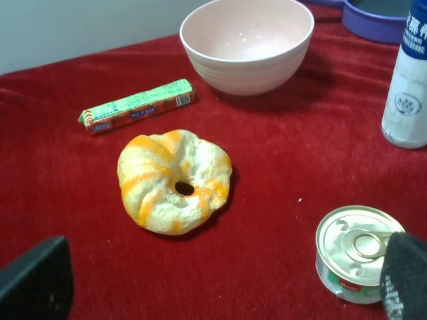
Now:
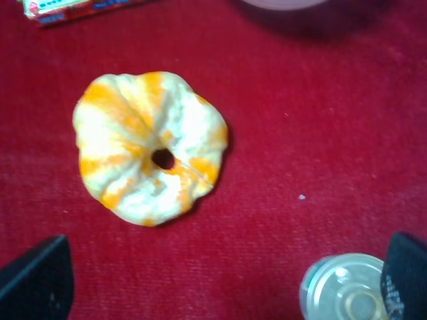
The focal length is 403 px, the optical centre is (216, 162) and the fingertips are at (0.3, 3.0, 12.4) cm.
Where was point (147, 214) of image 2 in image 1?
[174, 216]
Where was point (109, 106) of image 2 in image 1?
[143, 143]
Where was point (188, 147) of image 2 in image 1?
[202, 170]
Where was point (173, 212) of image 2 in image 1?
[195, 216]
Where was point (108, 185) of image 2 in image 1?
[143, 196]
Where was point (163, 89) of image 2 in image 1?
[180, 133]
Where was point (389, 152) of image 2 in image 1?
[360, 161]
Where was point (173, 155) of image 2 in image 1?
[192, 185]
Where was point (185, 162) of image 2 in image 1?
[201, 185]
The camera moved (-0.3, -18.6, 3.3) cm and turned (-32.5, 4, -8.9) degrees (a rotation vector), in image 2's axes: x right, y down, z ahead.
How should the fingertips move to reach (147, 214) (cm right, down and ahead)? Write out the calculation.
Match in image 1: (174, 216)
Lens distortion: small
With the camera's turn undone = (174, 216) rotated by (32.5, -4, 8.9) degrees = (150, -36)
Disparity in y = -36 - 214 = -250 px
Pixels from centre = -36 - 162 = -198 px
Depth = (focal length × move down - pixels from centre × move ahead) / disparity = (403 × (-18.6) - (-198) × 3.3) / (-250) = (-7495.8 - (-653.4)) / (-250) = -6842.4 / (-250) = 27.4 cm
Right of the camera = (x - centre x) × depth / focal length = (147 - 216) × 27.4 / 403 = -4.7 cm
Down from the camera = (y - centre y) × depth / focal length = (214 - 162) × 27.4 / 403 = 3.5 cm
From the fingertips = (right, down, depth) - fingertips = (-4.7, 3.5, 27.4) - (0.3, 3.0, 12.4) = (-5.0, 0.5, 15.0) cm
Is that point where the fingertips would close? no
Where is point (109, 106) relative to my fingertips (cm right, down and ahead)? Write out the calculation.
Match in image 1: (143, 143)
Lens distortion: small
With the camera's turn undone = (143, 143) rotated by (32.5, -4, 8.9) degrees = (118, -143)
Disparity in y = -143 - 106 = -249 px
Pixels from centre = -143 - 162 = -305 px
Depth = (focal length × move down - pixels from centre × move ahead) / disparity = (403 × (-18.6) - (-305) × 3.3) / (-249) = (-7495.8 - (-1006.5)) / (-249) = -6489.3 / (-249) = 26.1 cm
Right of the camera = (x - centre x) × depth / focal length = (109 - 216) × 26.1 / 403 = -6.9 cm
Down from the camera = (y - centre y) × depth / focal length = (106 - 162) × 26.1 / 403 = -3.6 cm
From the fingertips = (right, down, depth) - fingertips = (-6.9, -3.6, 26.1) - (0.3, 3.0, 12.4) = (-7.2, -6.6, 13.7) cm
Is that point where the fingertips would close? no
